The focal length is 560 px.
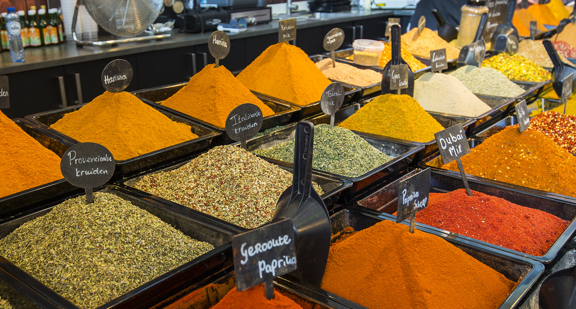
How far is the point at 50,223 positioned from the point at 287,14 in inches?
171

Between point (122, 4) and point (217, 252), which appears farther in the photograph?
point (122, 4)

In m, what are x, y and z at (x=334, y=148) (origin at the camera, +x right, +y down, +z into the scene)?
(0.12, -0.01, 1.54)

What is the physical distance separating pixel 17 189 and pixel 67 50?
2.32 m

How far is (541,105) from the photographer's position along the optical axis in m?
2.39

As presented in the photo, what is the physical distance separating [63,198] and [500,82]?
185 centimetres

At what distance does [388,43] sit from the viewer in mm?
2950

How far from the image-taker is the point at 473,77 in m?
2.45

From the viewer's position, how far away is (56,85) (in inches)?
116

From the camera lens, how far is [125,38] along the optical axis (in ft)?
11.4

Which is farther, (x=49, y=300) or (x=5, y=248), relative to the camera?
(x=5, y=248)

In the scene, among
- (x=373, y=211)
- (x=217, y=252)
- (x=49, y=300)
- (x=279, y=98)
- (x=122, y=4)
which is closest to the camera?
(x=49, y=300)

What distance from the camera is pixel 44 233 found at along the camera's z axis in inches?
41.5

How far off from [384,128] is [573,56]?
1831 mm

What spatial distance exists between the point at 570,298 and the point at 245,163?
76 centimetres

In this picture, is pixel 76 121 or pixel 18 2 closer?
pixel 76 121

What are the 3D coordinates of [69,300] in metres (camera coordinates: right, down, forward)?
(-0.35, 0.23, 0.85)

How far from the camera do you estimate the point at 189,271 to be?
3.13 ft

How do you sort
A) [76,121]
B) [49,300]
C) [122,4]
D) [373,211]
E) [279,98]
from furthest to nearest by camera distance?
[122,4] → [279,98] → [76,121] → [373,211] → [49,300]

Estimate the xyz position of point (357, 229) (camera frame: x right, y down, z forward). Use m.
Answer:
(0.15, 0.17, 1.30)

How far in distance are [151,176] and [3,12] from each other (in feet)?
8.81

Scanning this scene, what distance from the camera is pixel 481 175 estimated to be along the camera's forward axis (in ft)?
5.15

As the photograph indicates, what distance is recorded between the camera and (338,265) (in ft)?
3.57
